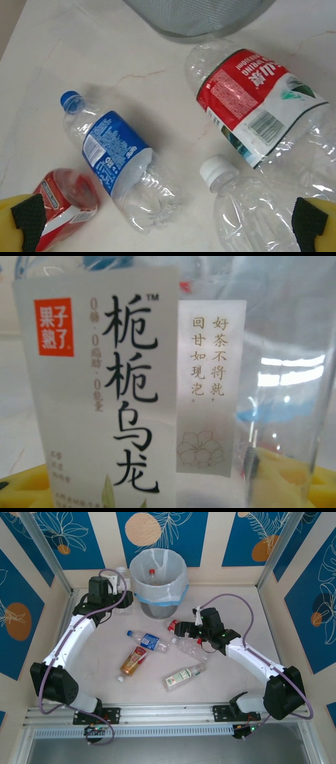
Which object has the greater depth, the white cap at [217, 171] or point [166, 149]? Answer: point [166, 149]
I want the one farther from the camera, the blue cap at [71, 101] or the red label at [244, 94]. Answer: blue cap
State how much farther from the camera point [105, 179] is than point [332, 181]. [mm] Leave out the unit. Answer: 67
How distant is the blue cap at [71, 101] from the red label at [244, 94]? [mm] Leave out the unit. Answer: 234
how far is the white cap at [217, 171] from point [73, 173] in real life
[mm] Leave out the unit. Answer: 192
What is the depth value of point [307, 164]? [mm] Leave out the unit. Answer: 230
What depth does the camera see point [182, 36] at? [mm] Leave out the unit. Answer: 322
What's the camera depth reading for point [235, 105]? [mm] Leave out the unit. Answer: 233
